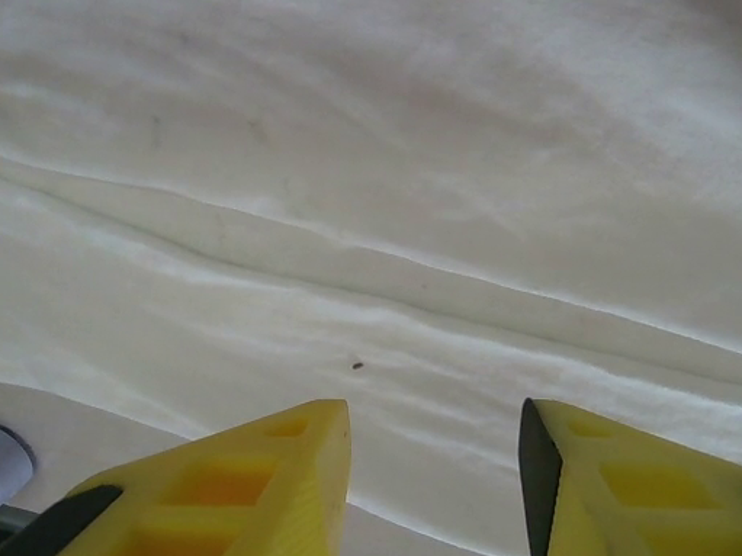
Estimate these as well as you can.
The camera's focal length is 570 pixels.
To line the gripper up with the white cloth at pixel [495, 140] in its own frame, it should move 16 millimeters to the right and 21 millimeters up.
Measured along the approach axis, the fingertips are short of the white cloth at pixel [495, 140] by 85 millimeters.
